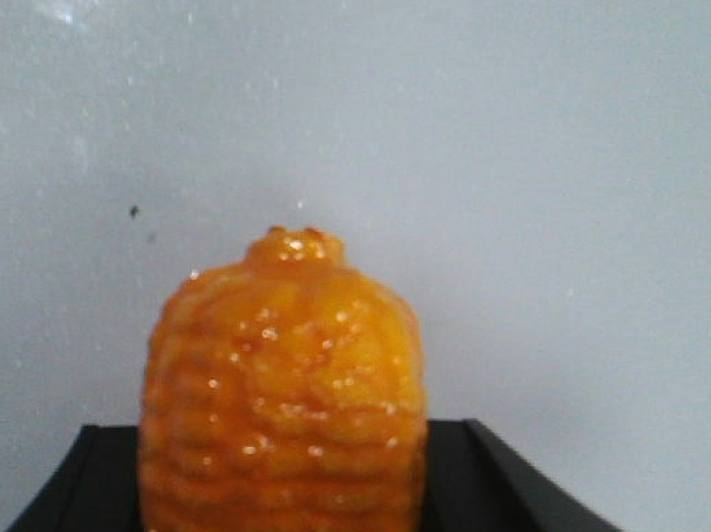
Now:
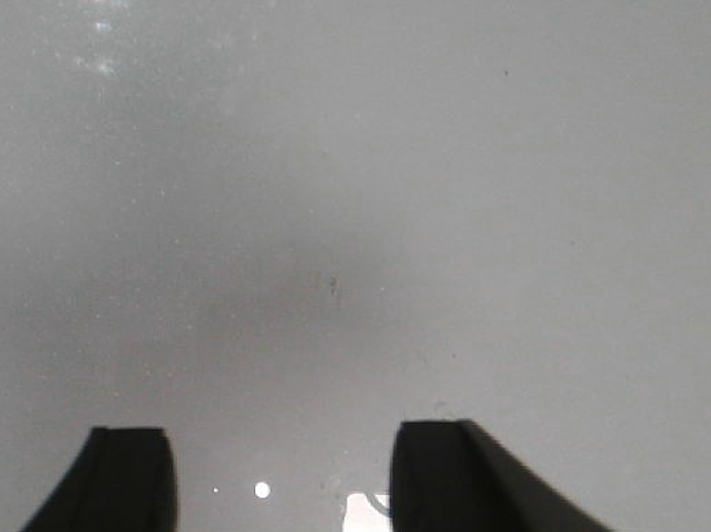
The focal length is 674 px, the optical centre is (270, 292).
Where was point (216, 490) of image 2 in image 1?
out of view
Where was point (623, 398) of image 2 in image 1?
out of view
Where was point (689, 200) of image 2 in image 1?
out of view
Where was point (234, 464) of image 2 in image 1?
out of view
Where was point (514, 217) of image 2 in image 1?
out of view
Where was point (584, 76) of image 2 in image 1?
out of view
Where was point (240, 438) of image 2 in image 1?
out of view
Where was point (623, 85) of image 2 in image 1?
out of view
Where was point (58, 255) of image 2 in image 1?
out of view
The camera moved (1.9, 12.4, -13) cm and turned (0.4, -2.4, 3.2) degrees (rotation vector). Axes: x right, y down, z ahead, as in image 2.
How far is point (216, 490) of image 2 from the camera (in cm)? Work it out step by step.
Match in image 1: out of view, so can't triangulate
Depth by eye ≈ 25.8 cm
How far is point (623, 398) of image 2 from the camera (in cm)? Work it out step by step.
Match in image 1: out of view, so can't triangulate
Depth by eye ≈ 25.8 cm
